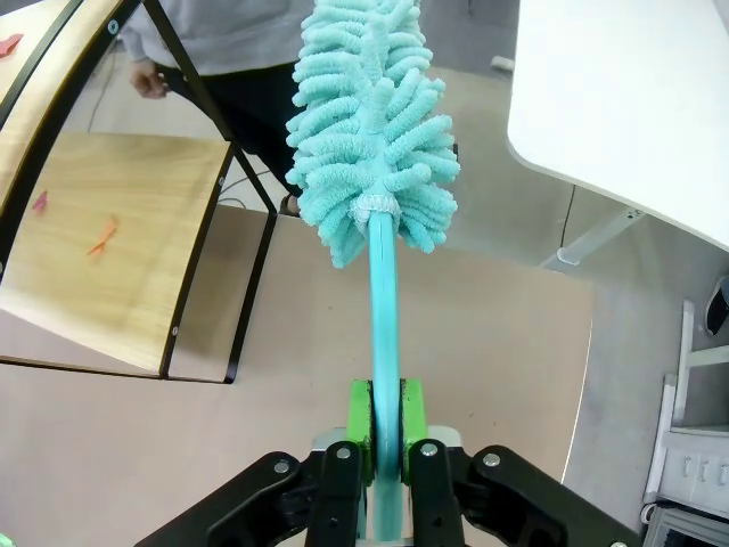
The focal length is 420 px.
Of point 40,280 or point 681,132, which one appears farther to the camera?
point 681,132

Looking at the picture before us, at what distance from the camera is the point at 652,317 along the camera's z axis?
1.163 metres

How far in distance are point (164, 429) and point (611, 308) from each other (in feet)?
4.330

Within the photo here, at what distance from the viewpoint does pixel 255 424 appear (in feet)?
1.441

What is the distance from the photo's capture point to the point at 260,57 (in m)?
0.491

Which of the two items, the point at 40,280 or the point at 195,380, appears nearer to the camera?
the point at 40,280

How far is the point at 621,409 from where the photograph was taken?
1.113 metres

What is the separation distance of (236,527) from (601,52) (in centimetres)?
68.4

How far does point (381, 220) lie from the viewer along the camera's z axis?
0.143m

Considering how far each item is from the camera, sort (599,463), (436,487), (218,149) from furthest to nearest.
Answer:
(599,463), (218,149), (436,487)

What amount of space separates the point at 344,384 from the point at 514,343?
0.613ft

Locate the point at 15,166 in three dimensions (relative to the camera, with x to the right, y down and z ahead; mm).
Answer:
(-154, -54, 140)

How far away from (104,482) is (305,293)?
384 millimetres

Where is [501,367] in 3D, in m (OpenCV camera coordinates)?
(0.157, 0.086, 0.413)

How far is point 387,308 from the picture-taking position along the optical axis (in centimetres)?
14.1

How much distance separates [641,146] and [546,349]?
30.3cm

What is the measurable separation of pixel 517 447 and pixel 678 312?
48.61 inches

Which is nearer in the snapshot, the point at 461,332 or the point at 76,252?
the point at 76,252

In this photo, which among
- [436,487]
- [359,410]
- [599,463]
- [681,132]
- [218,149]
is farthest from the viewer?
[599,463]

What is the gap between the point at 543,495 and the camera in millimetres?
81

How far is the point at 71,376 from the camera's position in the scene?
1.609 ft

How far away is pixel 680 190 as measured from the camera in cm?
40.9

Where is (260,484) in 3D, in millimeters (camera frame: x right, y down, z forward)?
(-22, 49, 92)
